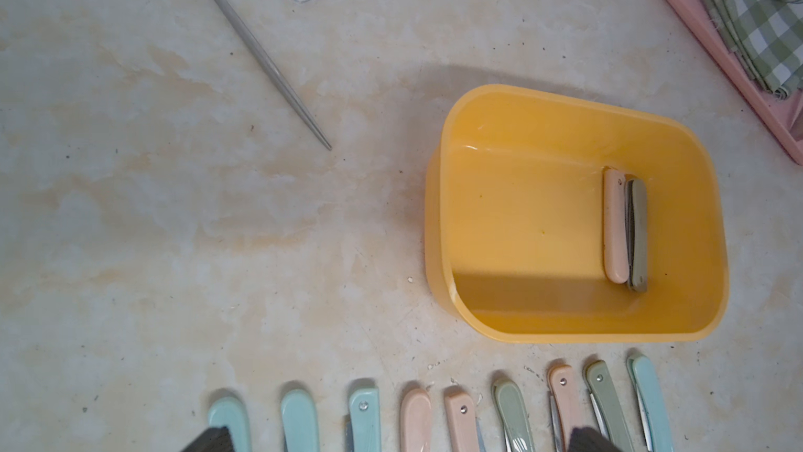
If the hand keeps moving straight where it points, how far until the fingertips are level with the green knife at (638, 238) (centimeters)? Round it. Number only. Answer: 22
Which way is the storage box at (516, 222), left or right of the gripper jaws? Answer: right
Left or right: which way must the jaws travel to line up with the green knife at (638, 238)? Answer: right
Distance from the jaw tips to the storage box at (516, 222) along the approach axis (centimeters)? Round it. Number only. Answer: 21
